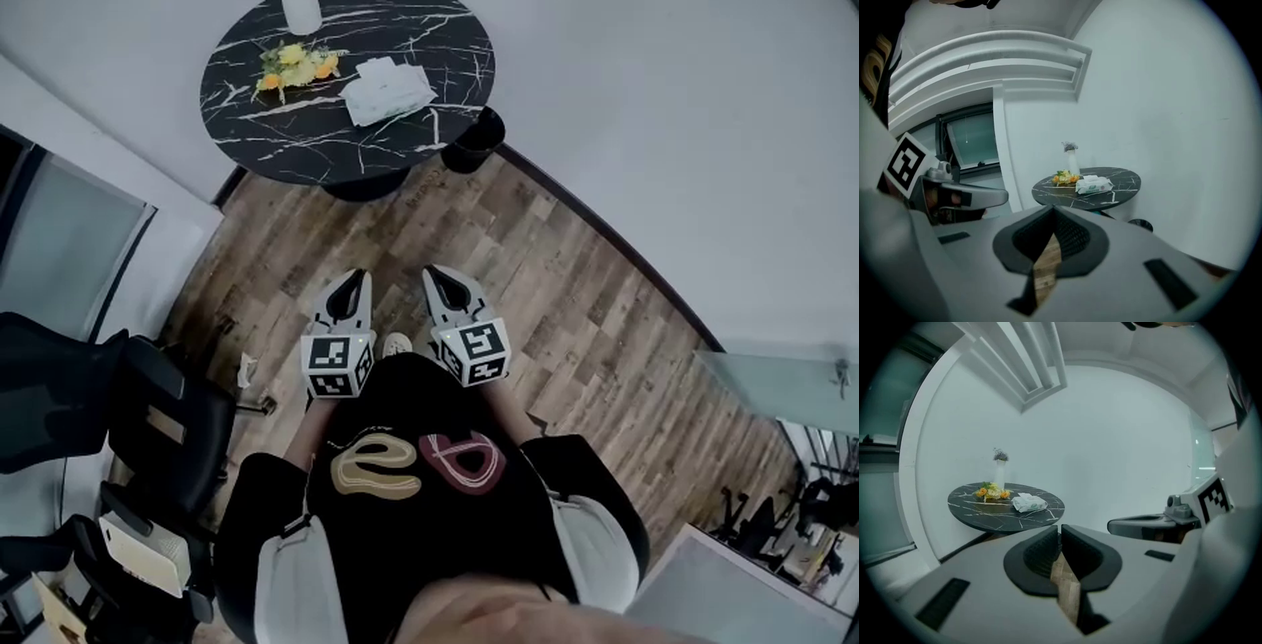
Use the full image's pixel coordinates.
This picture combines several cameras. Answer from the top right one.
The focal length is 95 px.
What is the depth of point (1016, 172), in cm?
93.7
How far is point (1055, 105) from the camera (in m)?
1.079
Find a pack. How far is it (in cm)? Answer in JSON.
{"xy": [1093, 185], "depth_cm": 46.0}
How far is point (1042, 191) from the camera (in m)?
0.610
